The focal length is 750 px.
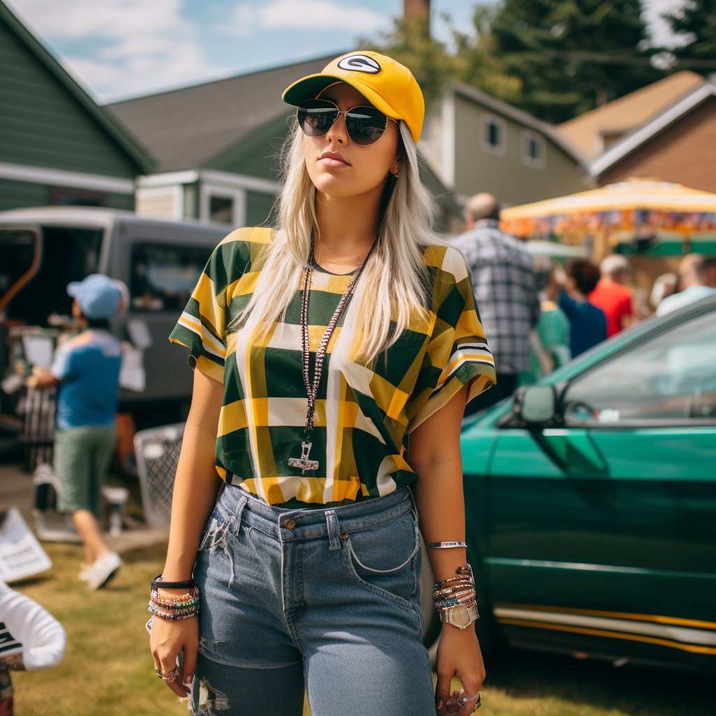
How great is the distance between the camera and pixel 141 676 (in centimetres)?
329

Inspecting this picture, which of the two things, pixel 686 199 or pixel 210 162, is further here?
pixel 210 162

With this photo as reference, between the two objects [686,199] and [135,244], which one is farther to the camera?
[686,199]

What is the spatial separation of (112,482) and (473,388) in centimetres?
565

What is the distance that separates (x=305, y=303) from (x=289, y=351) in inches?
4.3

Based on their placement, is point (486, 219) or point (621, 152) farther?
point (621, 152)

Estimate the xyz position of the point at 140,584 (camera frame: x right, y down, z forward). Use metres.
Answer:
(-1.28, 1.32, 4.39)

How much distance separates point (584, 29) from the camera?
1684 inches

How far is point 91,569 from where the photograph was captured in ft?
14.2

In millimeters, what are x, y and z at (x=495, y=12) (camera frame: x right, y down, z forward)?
(7820, -19640, 42625)

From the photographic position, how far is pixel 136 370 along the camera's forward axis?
253 inches

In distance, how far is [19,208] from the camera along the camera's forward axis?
1173 cm

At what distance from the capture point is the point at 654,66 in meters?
40.0

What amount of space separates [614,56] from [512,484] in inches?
1732

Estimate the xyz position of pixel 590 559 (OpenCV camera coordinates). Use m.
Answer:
(0.85, 0.74, 2.75)

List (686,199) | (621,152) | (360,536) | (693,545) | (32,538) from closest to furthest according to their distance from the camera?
(360,536) → (693,545) → (32,538) → (686,199) → (621,152)

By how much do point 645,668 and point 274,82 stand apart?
55.8ft

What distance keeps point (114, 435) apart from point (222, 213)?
35.7 ft

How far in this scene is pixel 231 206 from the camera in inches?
592

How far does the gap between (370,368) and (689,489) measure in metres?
1.72

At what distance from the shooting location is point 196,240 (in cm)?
724

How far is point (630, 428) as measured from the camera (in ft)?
9.14

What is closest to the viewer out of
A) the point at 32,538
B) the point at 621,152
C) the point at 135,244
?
the point at 32,538
